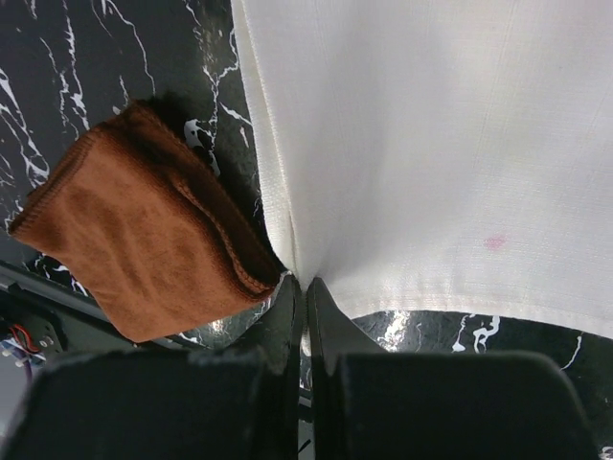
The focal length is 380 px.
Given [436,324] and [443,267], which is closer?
[443,267]

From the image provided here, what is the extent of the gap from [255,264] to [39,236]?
175 mm

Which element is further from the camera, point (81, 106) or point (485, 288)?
point (81, 106)

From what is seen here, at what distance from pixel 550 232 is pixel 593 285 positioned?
0.115ft

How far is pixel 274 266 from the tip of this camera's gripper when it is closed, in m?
0.09

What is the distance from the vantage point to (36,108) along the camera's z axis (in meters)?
0.26

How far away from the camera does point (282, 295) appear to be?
11.7 centimetres

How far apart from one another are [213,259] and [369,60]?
0.14 metres

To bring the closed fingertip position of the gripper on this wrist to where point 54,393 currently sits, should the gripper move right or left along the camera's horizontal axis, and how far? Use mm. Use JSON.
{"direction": "left", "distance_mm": 20}

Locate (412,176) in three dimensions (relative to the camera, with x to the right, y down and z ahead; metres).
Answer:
(0.048, -0.027, 0.176)

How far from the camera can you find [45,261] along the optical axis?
1.180 feet

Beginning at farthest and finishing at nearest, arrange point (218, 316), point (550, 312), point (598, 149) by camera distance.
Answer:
point (218, 316) > point (550, 312) > point (598, 149)

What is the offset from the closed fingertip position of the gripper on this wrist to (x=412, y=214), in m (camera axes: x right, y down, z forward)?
(0.052, -0.029, 0.035)

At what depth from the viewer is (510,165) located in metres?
0.16

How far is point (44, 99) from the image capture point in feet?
0.82

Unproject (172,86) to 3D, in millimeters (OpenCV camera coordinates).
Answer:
(-77, -83, 209)

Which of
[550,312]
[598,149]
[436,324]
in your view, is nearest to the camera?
[598,149]

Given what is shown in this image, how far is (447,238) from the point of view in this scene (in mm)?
187

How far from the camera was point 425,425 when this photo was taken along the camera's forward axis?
29 mm

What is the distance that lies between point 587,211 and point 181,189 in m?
0.20

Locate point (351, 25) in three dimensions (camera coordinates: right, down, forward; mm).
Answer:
(17, -86, 153)

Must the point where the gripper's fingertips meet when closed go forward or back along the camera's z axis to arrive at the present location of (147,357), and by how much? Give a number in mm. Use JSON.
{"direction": "back", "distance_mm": 116}

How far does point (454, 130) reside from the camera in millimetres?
163

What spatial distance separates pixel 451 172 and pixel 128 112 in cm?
17.6

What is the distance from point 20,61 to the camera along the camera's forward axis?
0.24 m

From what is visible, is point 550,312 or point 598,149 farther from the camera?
point 550,312
